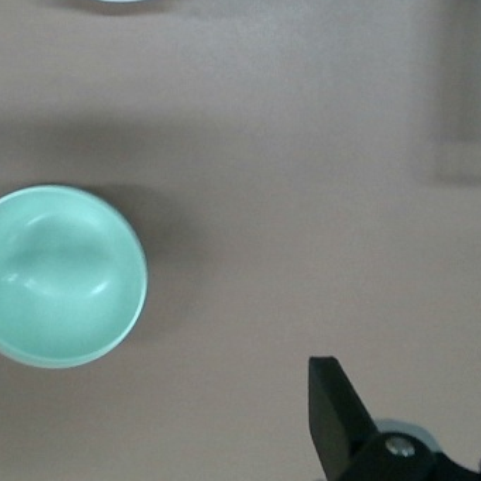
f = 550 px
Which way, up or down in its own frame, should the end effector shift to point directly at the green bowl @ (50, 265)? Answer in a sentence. Shift down.
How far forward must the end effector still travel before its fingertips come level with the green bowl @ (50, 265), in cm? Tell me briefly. Still 26.1 centimetres.
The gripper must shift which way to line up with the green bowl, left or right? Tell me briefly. My answer: left.
